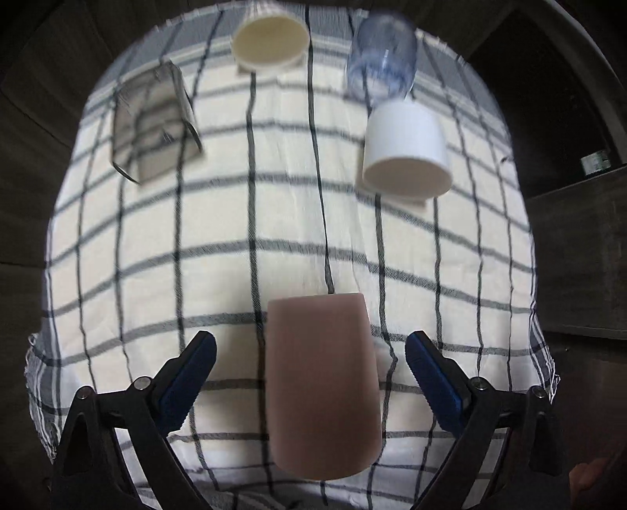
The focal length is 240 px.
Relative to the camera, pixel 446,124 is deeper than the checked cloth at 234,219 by 3.5cm.
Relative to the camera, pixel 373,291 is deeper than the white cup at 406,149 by 5.2cm.
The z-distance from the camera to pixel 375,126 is 14.9cm.
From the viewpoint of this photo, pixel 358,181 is 18.7cm away.
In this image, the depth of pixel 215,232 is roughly 16.9cm.
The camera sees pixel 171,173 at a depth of 16.6cm.
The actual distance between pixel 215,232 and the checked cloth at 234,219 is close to 1.8cm.
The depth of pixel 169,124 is 16.3cm.
